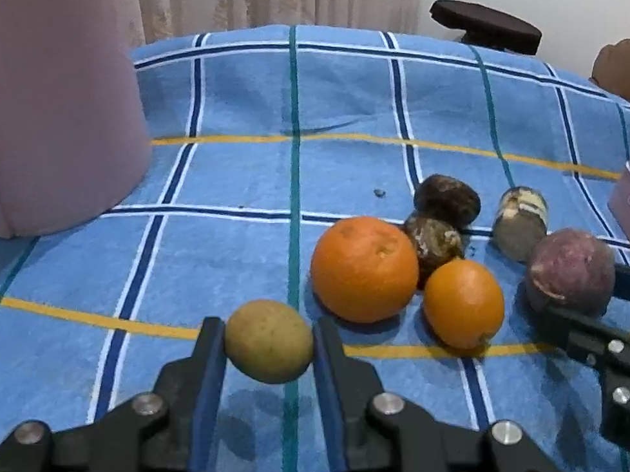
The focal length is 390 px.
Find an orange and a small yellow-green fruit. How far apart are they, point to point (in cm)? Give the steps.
Orange: pixel (363, 271), depth ≈ 14.9 cm
Small yellow-green fruit: pixel (267, 335), depth ≈ 10.6 cm
Gap across the image ≈ 3.9 cm
Depth gap = 14.9 - 10.6 = 4.3 cm
Distance = √(gap across the image² + depth gap²) = √(3.9² + 4.3²) = 5.8 cm
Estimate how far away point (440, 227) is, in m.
0.182
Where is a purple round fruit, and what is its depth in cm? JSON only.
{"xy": [571, 271], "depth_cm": 13.4}
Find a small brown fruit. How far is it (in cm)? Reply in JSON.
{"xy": [446, 198], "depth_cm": 18.8}
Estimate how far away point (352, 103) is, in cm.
27.0
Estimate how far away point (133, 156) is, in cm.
23.5
